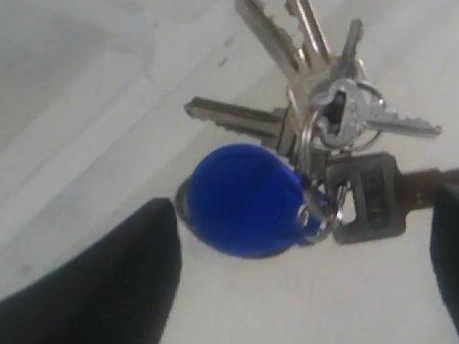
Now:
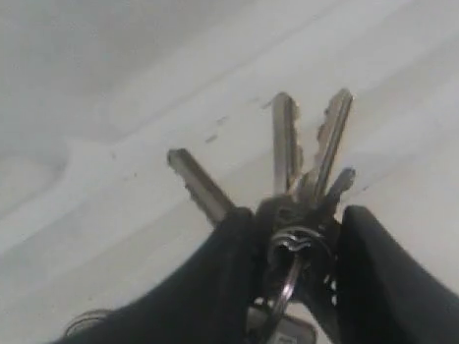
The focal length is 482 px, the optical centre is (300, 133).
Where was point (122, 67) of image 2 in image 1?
[127, 34]
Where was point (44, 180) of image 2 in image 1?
[67, 144]
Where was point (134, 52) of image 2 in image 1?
[137, 19]
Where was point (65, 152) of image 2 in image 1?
[83, 117]
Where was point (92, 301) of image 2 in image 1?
hidden
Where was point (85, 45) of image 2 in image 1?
[89, 17]
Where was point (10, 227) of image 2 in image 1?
[40, 191]
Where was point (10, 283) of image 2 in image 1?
[47, 240]
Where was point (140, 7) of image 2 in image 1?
out of view
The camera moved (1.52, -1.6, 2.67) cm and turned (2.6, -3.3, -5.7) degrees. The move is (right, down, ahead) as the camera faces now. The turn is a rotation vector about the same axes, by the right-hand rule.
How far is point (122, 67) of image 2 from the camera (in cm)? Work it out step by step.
Same point in image 1: (127, 34)
Lens distortion: small
With the camera's turn undone = (127, 34) rotated by (-2.6, 3.3, 5.7) degrees = (168, 43)
Parallax in x = 168 - 122 = 46 px
Pixels from centre = 168 - 300 = -132 px
Depth = (focal length * move right - pixels from centre * move ahead) / parallax = (482 * 1.52 - (-132) * 2.67) / 46 = (732.64 - (-352.44)) / 46 = 1085.08 / 46 = 23.6 cm
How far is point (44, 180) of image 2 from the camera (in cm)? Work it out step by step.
Same point in image 1: (67, 144)
Lens distortion: small
With the camera's turn undone = (67, 144) rotated by (-2.6, 3.3, 5.7) degrees = (99, 144)
Parallax in x = 99 - 44 = 55 px
Pixels from centre = 99 - 300 = -201 px
Depth = (focal length * move right - pixels from centre * move ahead) / parallax = (482 * 1.52 - (-201) * 2.67) / 55 = (732.64 - (-536.67)) / 55 = 1269.31 / 55 = 23.1 cm
